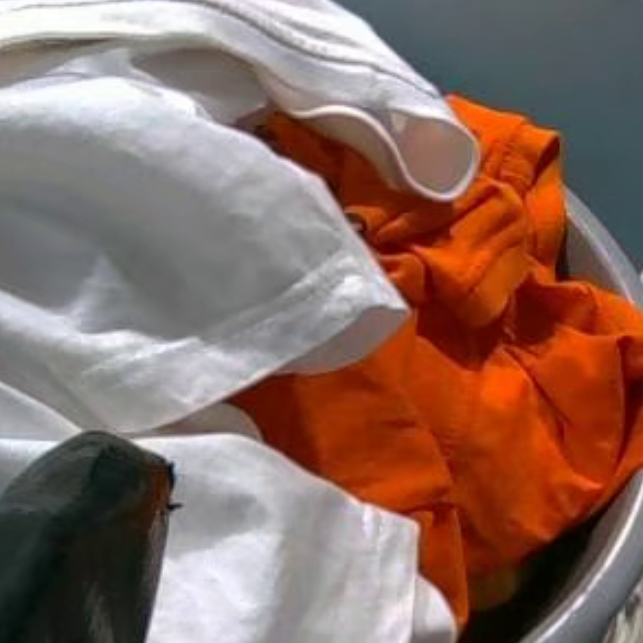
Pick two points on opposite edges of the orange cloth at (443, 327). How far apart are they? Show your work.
True span ≈ 17.1 cm
Edges: (277, 116), (590, 515)
Span in the image = sqrt((590 - 277)^2 + (515 - 116)^2) = 507 px
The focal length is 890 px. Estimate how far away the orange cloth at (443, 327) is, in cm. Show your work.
Depth = focal length * true span / span in the image = 890 * 17.1 / 507 = 30.0 cm
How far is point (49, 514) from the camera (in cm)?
7.7
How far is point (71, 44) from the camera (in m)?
0.229
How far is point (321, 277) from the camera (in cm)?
22.8
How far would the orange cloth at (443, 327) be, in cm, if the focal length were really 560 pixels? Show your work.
Depth = focal length * true span / span in the image = 560 * 17.1 / 507 = 18.9 cm
